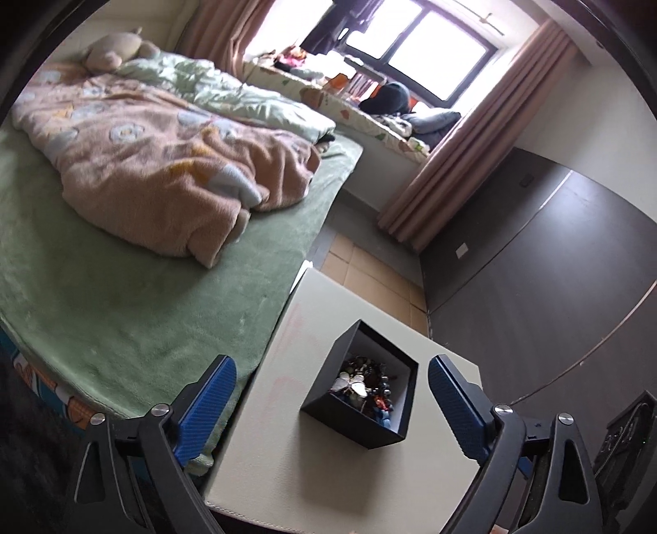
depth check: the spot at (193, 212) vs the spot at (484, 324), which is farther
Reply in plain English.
Of the spot at (193, 212) and the spot at (484, 324), the more distant from the viewpoint is the spot at (484, 324).
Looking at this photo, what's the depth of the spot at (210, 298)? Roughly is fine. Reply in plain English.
The depth of the spot at (210, 298) is 11 inches.
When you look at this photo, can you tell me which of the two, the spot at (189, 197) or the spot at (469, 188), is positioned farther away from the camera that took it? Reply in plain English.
Comparing the spot at (469, 188) and the spot at (189, 197), the more distant object is the spot at (469, 188).
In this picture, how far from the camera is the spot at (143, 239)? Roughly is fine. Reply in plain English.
The camera sees the spot at (143, 239) at a depth of 10 inches.
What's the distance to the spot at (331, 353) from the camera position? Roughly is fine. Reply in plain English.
The z-distance from the camera to the spot at (331, 353) is 12 inches.
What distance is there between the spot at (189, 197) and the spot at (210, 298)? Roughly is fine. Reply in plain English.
The straight-line distance between the spot at (189, 197) and the spot at (210, 298) is 5 inches.
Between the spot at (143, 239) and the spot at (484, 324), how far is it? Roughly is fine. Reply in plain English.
Taking depth into account, the spot at (484, 324) and the spot at (143, 239) are 46 inches apart.
